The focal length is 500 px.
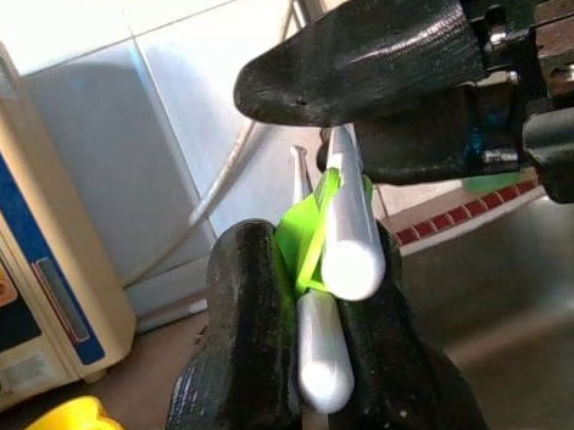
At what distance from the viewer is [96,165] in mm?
508

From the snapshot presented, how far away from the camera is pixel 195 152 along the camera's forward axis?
0.525 m

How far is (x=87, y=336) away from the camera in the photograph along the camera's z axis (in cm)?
36.7

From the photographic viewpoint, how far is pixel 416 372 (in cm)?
6.3

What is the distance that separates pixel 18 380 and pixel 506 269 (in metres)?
0.451

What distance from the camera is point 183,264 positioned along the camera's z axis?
21.04 inches

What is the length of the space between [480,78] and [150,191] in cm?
45.9

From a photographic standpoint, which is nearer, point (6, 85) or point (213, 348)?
point (213, 348)

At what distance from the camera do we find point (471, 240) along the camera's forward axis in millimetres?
490

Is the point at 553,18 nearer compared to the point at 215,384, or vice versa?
the point at 215,384

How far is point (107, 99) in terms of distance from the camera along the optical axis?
50.4 cm

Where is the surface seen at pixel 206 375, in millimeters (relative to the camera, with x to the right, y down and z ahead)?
(-10, 21, 63)

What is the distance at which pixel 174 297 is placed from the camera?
0.537m

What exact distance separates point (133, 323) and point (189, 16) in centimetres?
31.3

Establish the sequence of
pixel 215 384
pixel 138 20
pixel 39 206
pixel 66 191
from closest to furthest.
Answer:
pixel 215 384 < pixel 39 206 < pixel 66 191 < pixel 138 20

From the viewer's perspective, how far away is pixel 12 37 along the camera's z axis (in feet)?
1.590

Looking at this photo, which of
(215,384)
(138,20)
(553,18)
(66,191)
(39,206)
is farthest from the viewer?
(138,20)

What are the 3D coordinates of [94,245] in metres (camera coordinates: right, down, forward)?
(-0.169, 0.027, 0.426)

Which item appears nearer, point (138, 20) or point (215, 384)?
point (215, 384)

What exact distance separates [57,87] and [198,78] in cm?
14.0

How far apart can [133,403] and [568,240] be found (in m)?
0.428

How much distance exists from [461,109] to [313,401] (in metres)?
0.085

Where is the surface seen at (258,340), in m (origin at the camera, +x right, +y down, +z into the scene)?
(-0.004, 0.017, 0.066)
